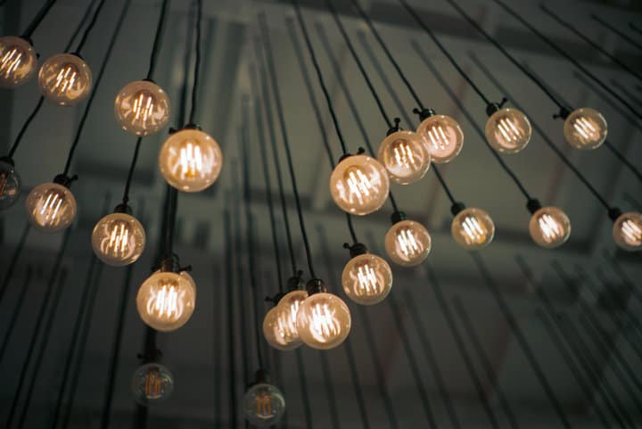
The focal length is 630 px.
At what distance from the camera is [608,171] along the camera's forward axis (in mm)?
7656

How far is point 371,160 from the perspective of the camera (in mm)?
2545

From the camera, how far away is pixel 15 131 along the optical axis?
5.97 m

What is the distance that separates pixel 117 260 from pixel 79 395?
568 centimetres

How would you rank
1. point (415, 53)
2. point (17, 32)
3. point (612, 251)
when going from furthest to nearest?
point (612, 251), point (415, 53), point (17, 32)

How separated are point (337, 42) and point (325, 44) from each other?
0.31 m

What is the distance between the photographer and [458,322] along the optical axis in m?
9.05

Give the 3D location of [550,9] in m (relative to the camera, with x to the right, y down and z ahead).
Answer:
(2.24, -2.00, 6.13)

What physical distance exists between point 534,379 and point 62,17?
7980mm

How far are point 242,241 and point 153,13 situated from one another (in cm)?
375

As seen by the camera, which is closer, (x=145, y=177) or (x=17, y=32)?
(x=17, y=32)

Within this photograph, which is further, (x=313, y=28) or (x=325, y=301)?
(x=313, y=28)

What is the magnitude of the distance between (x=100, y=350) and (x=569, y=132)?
656cm

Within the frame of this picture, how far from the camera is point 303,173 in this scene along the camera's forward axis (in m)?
7.82

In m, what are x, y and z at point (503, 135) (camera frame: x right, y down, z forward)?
(0.99, -0.43, 3.40)

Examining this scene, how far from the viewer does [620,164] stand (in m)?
7.56

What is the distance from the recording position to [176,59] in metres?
6.32

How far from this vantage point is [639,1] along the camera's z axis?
634 centimetres

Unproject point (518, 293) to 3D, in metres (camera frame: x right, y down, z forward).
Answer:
(2.75, 1.11, 8.77)

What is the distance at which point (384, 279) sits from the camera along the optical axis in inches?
111

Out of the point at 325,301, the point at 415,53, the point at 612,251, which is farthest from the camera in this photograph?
the point at 612,251

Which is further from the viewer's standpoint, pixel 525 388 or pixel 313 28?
pixel 525 388

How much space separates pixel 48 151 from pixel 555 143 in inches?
222
